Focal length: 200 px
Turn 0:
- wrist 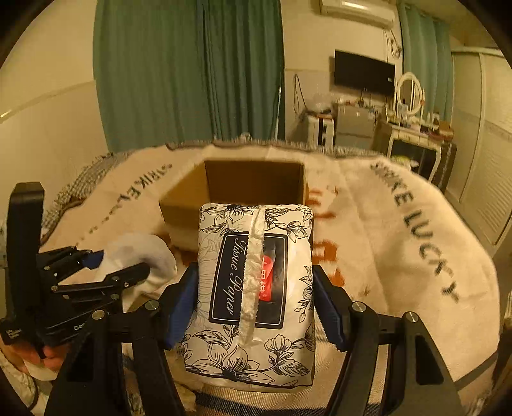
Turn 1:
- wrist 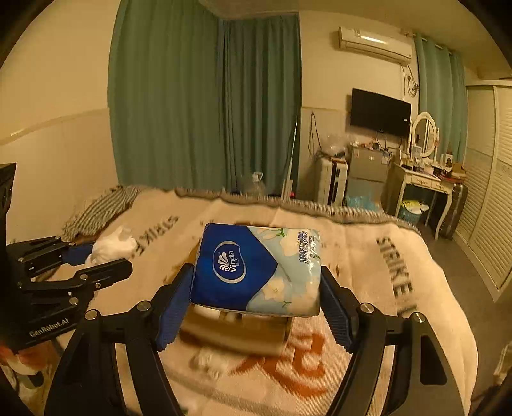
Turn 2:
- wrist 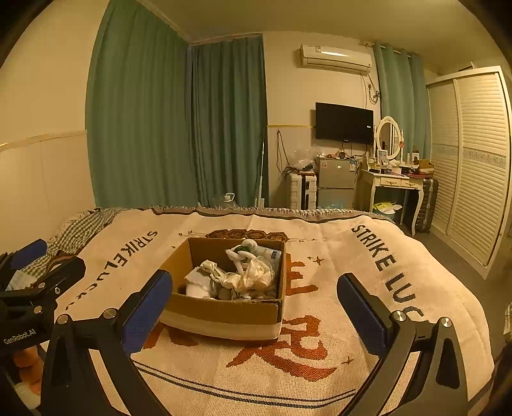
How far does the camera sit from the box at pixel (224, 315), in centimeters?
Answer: 25.2
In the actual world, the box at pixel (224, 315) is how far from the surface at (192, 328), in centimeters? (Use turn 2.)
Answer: 7.6
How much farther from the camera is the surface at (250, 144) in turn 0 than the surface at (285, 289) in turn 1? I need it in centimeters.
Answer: 64.0
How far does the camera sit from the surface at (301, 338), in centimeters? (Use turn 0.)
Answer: 8.3
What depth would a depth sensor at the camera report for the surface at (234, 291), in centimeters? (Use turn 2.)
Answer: 34.6
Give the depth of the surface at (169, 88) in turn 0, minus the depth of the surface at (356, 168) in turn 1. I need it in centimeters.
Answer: -32.6
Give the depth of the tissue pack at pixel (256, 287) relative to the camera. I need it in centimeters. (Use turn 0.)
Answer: 9.4
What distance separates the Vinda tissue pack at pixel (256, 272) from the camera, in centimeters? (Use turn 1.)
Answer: 10.5
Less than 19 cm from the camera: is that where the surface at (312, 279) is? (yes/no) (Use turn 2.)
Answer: No.
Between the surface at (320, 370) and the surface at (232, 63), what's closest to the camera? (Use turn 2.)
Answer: surface at (320, 370)
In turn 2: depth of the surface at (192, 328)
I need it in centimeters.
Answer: 27.3
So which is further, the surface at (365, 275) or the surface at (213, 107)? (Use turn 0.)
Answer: surface at (213, 107)
